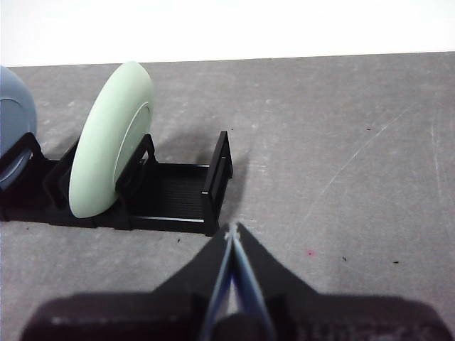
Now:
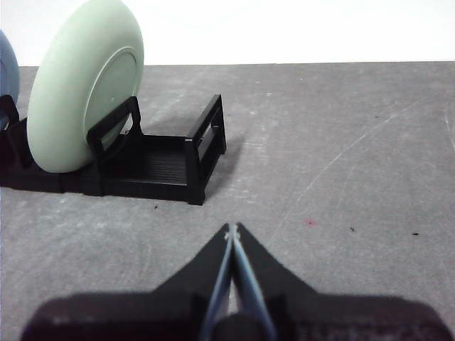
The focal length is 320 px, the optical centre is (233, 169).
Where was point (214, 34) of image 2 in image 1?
[210, 31]
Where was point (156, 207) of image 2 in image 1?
[178, 240]
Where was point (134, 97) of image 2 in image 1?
[148, 135]
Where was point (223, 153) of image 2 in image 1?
[231, 177]
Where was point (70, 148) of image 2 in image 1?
[102, 200]
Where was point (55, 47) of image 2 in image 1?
[87, 134]
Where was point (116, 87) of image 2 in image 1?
[135, 137]
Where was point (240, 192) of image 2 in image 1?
[249, 221]
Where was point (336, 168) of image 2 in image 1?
[331, 193]
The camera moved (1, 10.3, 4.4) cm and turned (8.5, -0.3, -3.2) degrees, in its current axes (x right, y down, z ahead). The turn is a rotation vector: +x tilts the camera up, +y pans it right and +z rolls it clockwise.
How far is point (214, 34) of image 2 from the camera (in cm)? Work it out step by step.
Same point in image 1: (210, 31)
Lens distortion: small
With the camera's turn undone = (210, 31) rotated by (-8.5, 0.3, 3.2) degrees = (219, 83)
Shift in y = 83 - 34 = 49 px
Pixels from centre = 83 - 169 = -86 px
Depth = (focal length * move down - pixels from centre * move ahead) / shift = (320 * 10.3 - (-86) * 4.4) / 49 = (3296 - (-378.4)) / 49 = 3674.4 / 49 = 75.0 cm
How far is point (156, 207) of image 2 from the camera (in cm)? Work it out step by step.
Same point in image 1: (178, 240)
Lens distortion: small
With the camera's turn undone = (178, 240) rotated by (-8.5, 0.3, 3.2) degrees = (172, 288)
Shift in y = 288 - 207 = 81 px
Pixels from centre = 288 - 169 = 119 px
Depth = (focal length * move down - pixels from centre * move ahead) / shift = (320 * 10.3 - 119 * 4.4) / 81 = (3296 - 523.6) / 81 = 2772.4 / 81 = 34.2 cm
